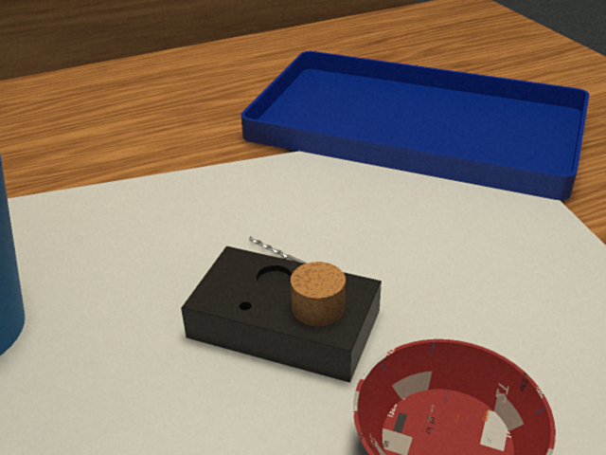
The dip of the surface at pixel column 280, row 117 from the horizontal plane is 0 degrees.
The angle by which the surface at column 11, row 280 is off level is 82 degrees.
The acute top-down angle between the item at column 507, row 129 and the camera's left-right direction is 22 degrees.
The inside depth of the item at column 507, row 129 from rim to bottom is 0.6 inches.
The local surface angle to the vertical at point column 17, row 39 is 0 degrees.
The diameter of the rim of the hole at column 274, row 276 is 0.7 inches.
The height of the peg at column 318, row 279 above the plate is 0.7 inches.
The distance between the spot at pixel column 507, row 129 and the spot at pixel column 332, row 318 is 9.8 inches.
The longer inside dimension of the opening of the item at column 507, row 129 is 8.8 inches.
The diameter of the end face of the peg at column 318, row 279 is 1.0 inches.
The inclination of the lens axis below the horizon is 37 degrees.
